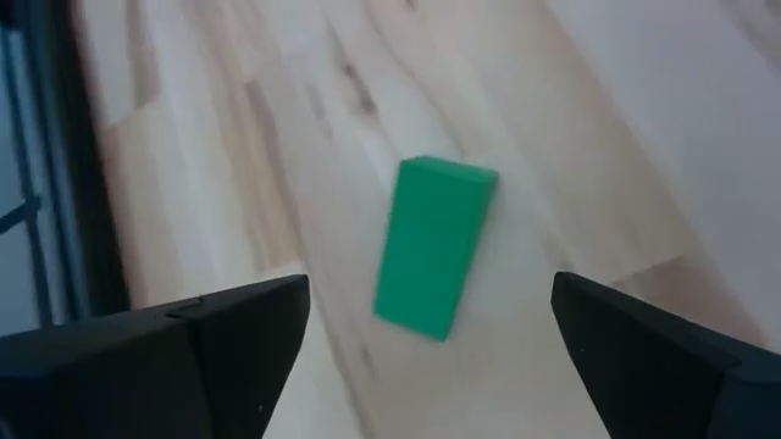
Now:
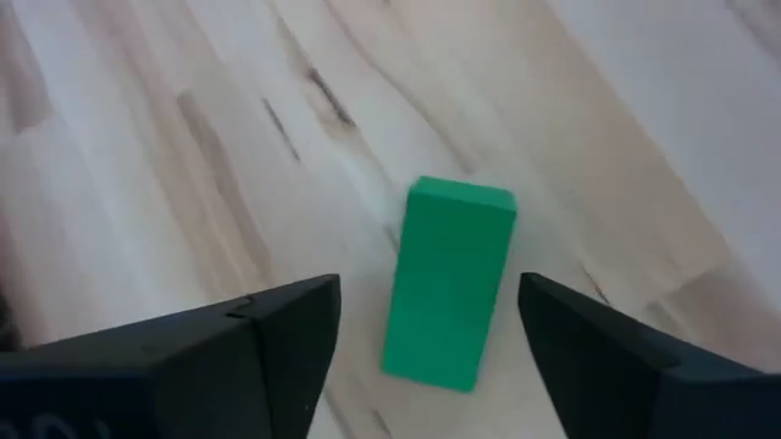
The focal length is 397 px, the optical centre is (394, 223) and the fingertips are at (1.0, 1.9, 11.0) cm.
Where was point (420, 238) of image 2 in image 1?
[406, 199]
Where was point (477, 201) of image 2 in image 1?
[455, 172]
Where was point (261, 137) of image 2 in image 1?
[304, 119]
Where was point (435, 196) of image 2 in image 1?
[422, 168]
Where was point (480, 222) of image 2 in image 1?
[455, 189]
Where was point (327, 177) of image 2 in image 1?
[349, 153]
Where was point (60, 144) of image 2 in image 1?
[164, 122]
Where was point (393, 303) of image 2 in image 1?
[386, 257]
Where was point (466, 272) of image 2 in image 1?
[442, 230]
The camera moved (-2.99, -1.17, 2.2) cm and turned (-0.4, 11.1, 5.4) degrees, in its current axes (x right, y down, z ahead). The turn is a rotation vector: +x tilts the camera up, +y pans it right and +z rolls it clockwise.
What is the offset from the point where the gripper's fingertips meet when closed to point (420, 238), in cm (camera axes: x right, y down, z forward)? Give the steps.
Same point in image 1: (406, 199)
Lens distortion: small
Without the rotation = (406, 199) rotated by (0.4, -11.1, -5.4) degrees = (326, 198)
Disparity in x = 326 - 420 = -94 px
Pixels from centre = 326 - 394 = -68 px
Depth = (focal length * move right - pixels from centre * move ahead) / disparity = (397 * (-2.99) - (-68) * 2.2) / (-94) = (-1187.03 - (-149.6)) / (-94) = -1037.43 / (-94) = 11.0 cm
Right of the camera = (x - centre x) * depth / focal length = (420 - 394) * 11.0 / 397 = 0.7 cm
Down from the camera = (y - centre y) * depth / focal length = (238 - 223) * 11.0 / 397 = 0.4 cm
From the fingertips = (right, down, depth) - fingertips = (0.7, 0.4, 11.0) - (1.0, 1.9, 11.0) = (-0.3, -1.5, 0.0) cm
Would the fingertips close on that exact spot? maybe
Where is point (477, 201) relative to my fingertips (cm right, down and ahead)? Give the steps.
Same point in image 1: (455, 172)
Lens distortion: small
Without the rotation = (455, 172) rotated by (0.4, -11.1, -5.4) degrees = (373, 168)
Disparity in x = 373 - 477 = -104 px
Pixels from centre = 373 - 394 = -21 px
Depth = (focal length * move right - pixels from centre * move ahead) / disparity = (397 * (-2.99) - (-21) * 2.2) / (-104) = (-1187.03 - (-46.2)) / (-104) = -1140.83 / (-104) = 11.0 cm
Right of the camera = (x - centre x) * depth / focal length = (477 - 394) * 11.0 / 397 = 2.3 cm
Down from the camera = (y - centre y) * depth / focal length = (201 - 223) * 11.0 / 397 = -0.6 cm
From the fingertips = (right, down, depth) - fingertips = (2.3, -0.6, 11.0) - (1.0, 1.9, 11.0) = (1.3, -2.5, 0.0) cm
Would the fingertips close on that exact spot? no
